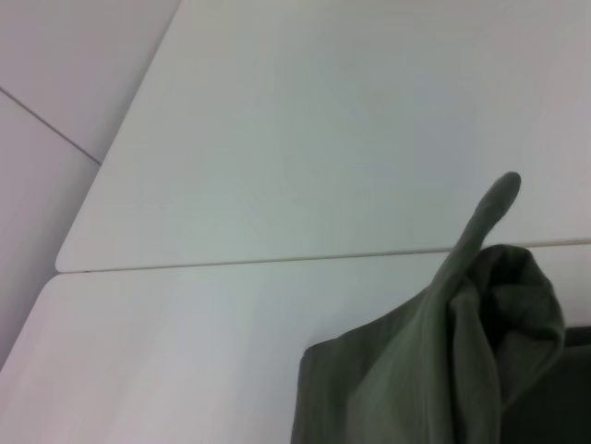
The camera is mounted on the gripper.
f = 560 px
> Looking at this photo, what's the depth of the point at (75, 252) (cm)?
Estimated at 73.0 cm.
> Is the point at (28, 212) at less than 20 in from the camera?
Nope
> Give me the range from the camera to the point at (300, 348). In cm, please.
The point at (300, 348) sits about 44.5 cm away.
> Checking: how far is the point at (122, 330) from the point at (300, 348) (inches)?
approx 9.2 in
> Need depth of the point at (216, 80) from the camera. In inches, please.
I'd say 29.5 in.
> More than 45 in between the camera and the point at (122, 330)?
Nope
